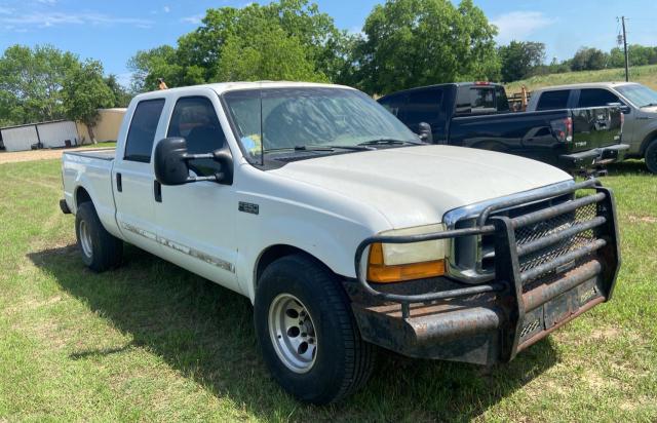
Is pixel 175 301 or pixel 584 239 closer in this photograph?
pixel 584 239

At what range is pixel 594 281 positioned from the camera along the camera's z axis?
129 inches

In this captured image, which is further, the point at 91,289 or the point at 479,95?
the point at 479,95

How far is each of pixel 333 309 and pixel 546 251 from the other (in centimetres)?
128

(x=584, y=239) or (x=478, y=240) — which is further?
(x=584, y=239)

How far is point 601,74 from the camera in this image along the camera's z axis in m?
66.2

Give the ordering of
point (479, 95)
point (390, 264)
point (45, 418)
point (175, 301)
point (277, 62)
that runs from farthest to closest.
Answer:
point (277, 62), point (479, 95), point (175, 301), point (45, 418), point (390, 264)

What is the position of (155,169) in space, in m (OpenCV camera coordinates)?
(-1.07, -0.26, 3.32)

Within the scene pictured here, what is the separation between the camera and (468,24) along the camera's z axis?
44.9 m

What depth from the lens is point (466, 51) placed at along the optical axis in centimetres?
4459

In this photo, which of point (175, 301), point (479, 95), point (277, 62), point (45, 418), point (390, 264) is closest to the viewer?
point (390, 264)

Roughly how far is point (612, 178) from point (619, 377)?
25.1 ft

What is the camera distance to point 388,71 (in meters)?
44.0

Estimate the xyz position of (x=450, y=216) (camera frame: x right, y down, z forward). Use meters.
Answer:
(0.61, 0.02, 2.70)

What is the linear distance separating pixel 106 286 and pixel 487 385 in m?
3.93

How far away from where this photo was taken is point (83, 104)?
53.6m

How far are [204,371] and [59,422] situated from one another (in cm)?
91

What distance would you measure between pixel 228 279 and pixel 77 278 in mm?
2914

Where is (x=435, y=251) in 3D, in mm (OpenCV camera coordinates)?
(541, 199, 2719)

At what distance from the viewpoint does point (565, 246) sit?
3182 millimetres

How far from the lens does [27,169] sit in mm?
21391

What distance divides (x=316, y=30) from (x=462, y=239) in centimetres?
5353

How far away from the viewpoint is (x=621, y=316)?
4.04 metres
